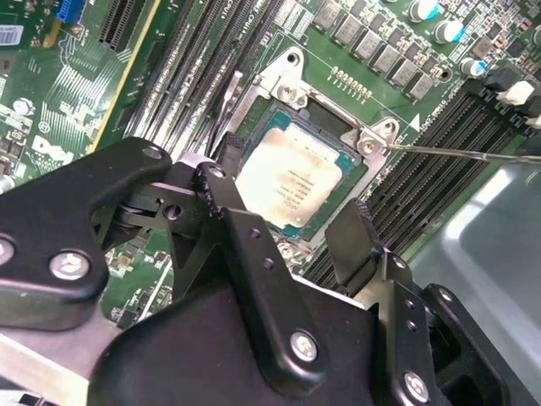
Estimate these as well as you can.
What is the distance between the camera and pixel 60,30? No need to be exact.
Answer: approx. 14 centimeters
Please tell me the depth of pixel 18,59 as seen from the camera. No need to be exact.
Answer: approx. 15 centimeters
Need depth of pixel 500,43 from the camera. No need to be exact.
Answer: approx. 15 centimeters
